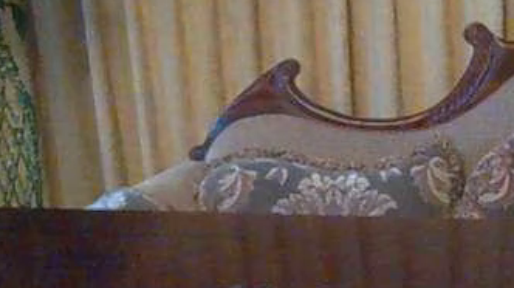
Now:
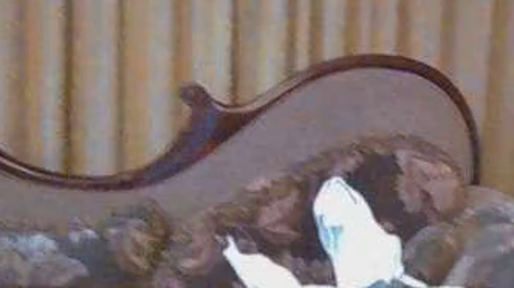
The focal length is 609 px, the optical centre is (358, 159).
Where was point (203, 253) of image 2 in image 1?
[502, 187]
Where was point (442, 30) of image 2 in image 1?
out of view
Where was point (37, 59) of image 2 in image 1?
[324, 15]
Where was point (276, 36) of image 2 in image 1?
out of view
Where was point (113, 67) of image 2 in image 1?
[389, 15]
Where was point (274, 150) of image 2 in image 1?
out of view
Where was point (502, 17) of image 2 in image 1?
out of view
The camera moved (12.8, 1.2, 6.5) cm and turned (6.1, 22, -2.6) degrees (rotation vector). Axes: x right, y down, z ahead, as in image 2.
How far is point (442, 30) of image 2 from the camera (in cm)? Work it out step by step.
Match in image 1: out of view, so can't triangulate
Depth: about 227.5 cm
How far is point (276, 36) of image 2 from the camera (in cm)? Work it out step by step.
Match in image 1: out of view, so can't triangulate
Depth: about 214.2 cm
